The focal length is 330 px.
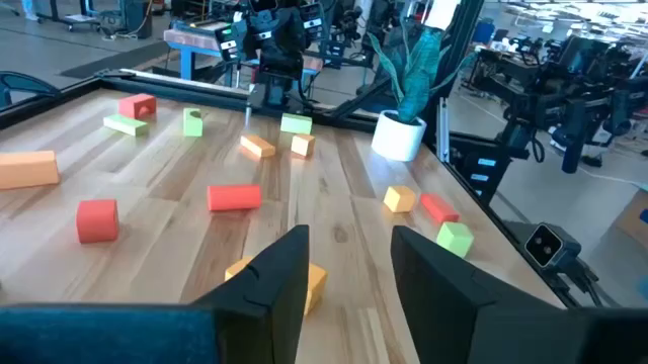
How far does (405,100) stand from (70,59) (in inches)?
176.78

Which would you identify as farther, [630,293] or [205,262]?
[630,293]

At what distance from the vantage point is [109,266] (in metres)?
0.29

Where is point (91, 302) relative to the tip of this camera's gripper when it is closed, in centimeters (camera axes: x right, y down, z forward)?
(-19.7, 7.5, 14.9)

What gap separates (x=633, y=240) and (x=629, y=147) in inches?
117.43

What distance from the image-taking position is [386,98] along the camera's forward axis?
76.5 centimetres

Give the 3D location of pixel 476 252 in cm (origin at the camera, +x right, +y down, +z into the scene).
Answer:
(19.7, 8.9, 42.9)

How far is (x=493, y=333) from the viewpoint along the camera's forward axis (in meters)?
0.06

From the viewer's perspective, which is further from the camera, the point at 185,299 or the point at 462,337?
the point at 185,299

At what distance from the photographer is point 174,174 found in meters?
0.45

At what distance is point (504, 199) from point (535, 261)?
8.833 ft

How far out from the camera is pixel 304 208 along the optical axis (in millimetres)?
438

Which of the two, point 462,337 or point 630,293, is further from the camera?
point 630,293

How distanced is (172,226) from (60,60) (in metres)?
4.46

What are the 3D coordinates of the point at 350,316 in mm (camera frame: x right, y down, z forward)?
(22, 120, 298)

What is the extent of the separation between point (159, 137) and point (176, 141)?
0.094ft

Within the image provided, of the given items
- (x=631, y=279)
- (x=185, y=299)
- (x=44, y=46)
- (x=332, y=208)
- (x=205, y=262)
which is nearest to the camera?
(x=185, y=299)

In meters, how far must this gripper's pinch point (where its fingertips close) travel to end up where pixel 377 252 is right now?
0.29

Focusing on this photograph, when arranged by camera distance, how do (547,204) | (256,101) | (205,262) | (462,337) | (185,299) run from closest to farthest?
(462,337) → (185,299) → (205,262) → (256,101) → (547,204)

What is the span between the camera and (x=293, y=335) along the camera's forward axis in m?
0.08

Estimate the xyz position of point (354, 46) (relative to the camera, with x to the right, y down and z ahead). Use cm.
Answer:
(20.7, -100.3, 235.9)

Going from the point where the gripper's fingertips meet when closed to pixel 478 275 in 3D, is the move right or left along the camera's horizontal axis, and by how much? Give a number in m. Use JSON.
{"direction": "right", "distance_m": 0.023}

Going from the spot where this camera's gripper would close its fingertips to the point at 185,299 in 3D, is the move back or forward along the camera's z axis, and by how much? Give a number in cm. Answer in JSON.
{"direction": "forward", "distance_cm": 16.9}

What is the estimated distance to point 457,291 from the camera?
67mm

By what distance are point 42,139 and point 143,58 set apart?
461.8 centimetres

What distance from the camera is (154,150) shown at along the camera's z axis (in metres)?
0.50

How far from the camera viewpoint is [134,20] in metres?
5.09
